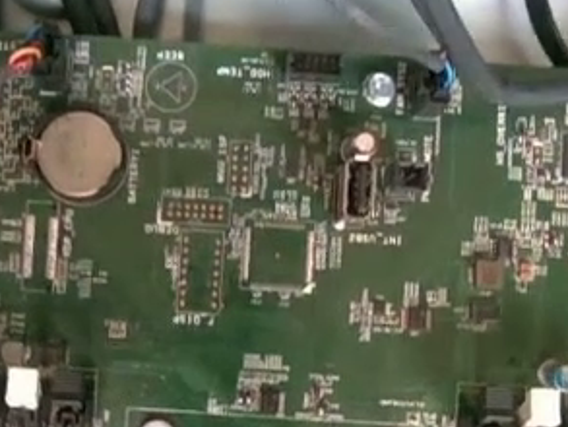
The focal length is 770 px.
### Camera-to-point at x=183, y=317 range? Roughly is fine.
~18cm

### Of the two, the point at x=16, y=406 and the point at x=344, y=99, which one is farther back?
the point at x=344, y=99

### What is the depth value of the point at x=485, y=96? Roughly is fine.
~18cm

